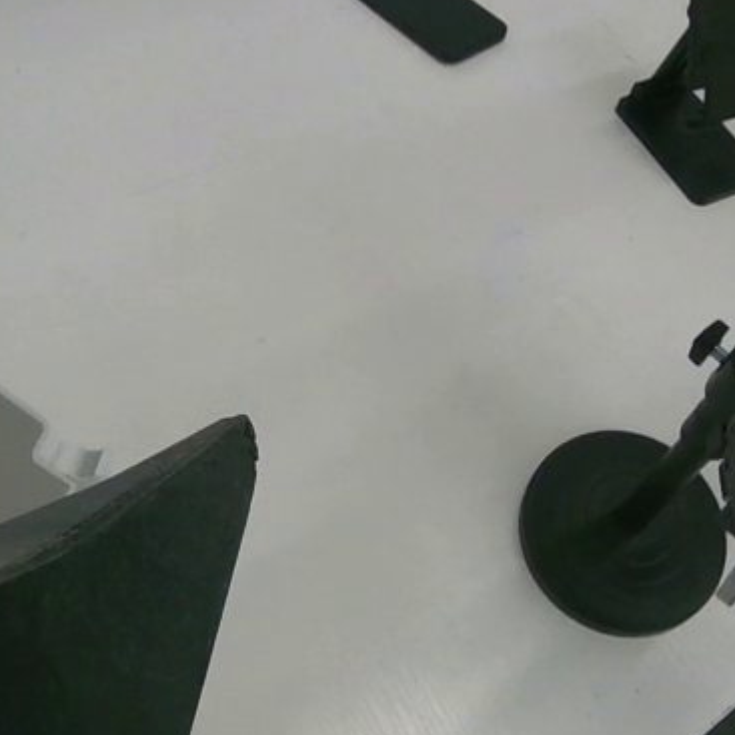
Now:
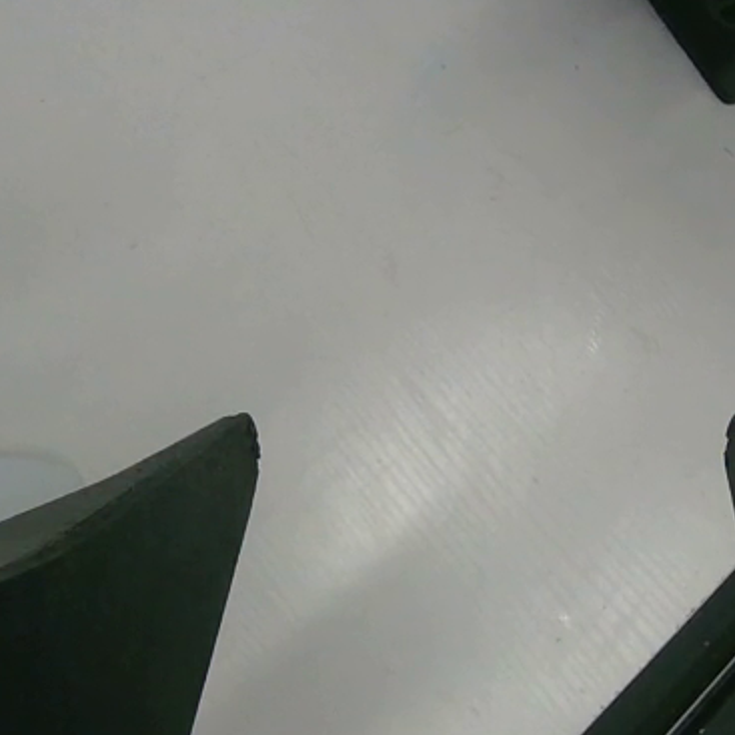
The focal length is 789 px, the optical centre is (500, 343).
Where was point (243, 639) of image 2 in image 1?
[297, 667]
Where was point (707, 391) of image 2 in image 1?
out of view
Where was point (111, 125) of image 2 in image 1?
[259, 256]
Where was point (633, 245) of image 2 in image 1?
[676, 374]
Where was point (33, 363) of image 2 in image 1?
[169, 418]
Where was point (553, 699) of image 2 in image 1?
out of view
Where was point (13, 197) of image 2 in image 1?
[179, 299]
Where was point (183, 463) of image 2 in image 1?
on the gripper
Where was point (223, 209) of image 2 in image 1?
[333, 320]
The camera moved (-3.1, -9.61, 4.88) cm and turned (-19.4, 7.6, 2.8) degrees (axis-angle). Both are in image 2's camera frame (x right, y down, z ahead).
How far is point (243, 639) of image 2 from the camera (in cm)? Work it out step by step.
Match in image 1: (297, 667)
Lens distortion: small
Corrected for the turn = (297, 667) rotated by (19.4, -7.6, -2.8) degrees = (210, 401)
Disparity in y = 401 - 639 = -238 px
Pixels from centre = 401 - 343 = 58 px
Depth = (focal length * move down - pixels from centre * move ahead) / disparity = (789 * (-9.61) - 58 * 4.88) / (-238) = (-7582.29 - 283.04) / (-238) = -7865.33 / (-238) = 33.0 cm
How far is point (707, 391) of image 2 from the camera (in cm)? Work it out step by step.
Match in image 1: out of view, so can't triangulate
Depth ~ 41.7 cm
